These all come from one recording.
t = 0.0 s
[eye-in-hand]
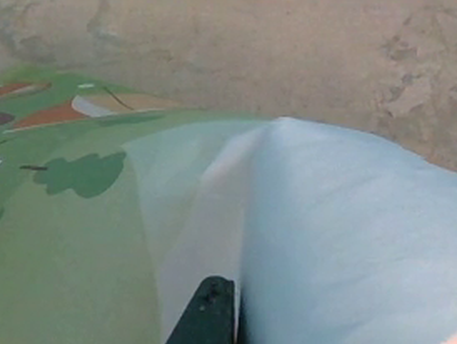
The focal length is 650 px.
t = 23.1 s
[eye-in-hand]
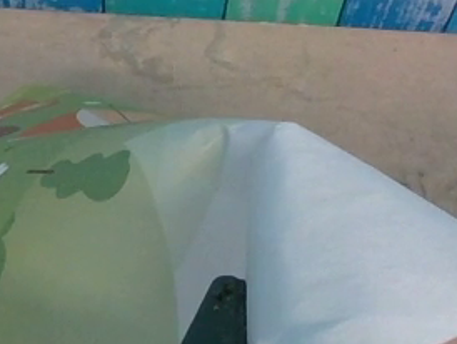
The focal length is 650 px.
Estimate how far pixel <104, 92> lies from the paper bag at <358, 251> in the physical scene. 36.7 centimeters
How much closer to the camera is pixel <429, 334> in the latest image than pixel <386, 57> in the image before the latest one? 40.9 centimeters
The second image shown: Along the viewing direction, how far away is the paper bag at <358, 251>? 8.7 centimeters
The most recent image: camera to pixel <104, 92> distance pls 43.4 centimeters
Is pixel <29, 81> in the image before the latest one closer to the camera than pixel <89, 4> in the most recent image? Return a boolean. True
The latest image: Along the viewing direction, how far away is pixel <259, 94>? 45.3 centimeters
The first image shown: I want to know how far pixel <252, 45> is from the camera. 46.2 centimeters
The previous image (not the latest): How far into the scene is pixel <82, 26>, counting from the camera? 44.2 centimeters
